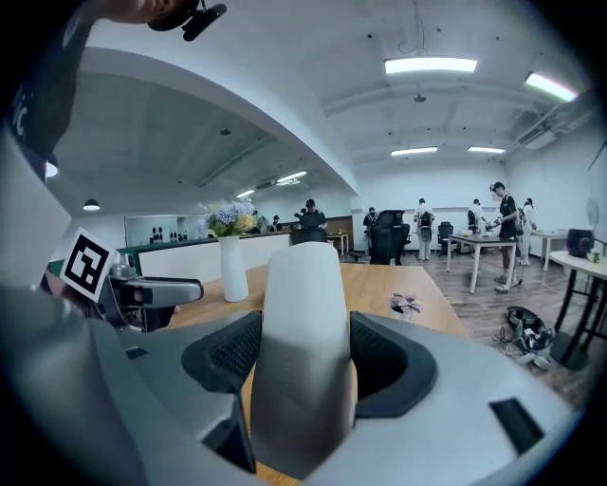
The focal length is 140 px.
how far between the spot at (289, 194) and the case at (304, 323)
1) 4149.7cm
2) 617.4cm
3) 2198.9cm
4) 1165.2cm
2

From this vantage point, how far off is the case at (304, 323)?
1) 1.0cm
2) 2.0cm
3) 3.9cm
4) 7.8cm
4

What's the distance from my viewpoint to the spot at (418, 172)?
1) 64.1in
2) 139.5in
2

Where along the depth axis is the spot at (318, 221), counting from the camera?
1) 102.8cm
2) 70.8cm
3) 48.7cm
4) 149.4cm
4

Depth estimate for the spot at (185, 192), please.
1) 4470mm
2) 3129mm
1

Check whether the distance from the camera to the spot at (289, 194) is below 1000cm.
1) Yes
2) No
1

